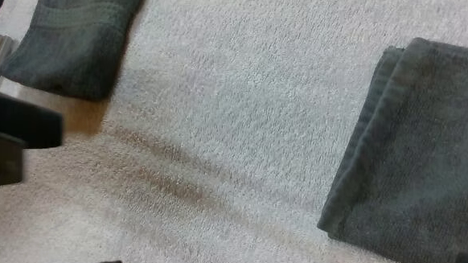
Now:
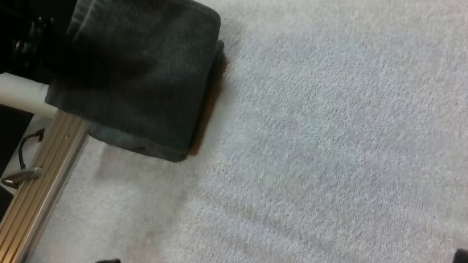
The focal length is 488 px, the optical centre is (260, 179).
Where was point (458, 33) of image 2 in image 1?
out of view
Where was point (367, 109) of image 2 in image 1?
[297, 42]
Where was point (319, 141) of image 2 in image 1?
[249, 76]
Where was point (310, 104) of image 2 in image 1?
[239, 38]
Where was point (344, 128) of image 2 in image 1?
[274, 62]
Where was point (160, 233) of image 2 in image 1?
[84, 179]
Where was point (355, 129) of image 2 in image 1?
[285, 64]
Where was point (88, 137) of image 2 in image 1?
[2, 79]
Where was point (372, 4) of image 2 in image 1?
out of view
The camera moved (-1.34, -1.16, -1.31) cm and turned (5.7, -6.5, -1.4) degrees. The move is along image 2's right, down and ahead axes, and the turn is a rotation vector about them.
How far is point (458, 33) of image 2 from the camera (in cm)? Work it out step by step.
Match in image 1: out of view, so can't triangulate
Depth by eye ≈ 41.4 cm
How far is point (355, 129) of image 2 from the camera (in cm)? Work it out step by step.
Match in image 1: (285, 64)
Lens distortion: small
With the camera's turn undone = (285, 64) rotated by (-5.7, 6.5, 1.4) degrees = (342, 114)
Disparity in y = 114 - 129 = -15 px
Pixels from centre = 114 - 179 = -65 px
Depth = (focal length * move down - pixels from centre * move ahead) / disparity = (488 * (-1.16) - (-65) * (-1.31)) / (-15) = (-566.08 - 85.15) / (-15) = -651.23 / (-15) = 43.4 cm
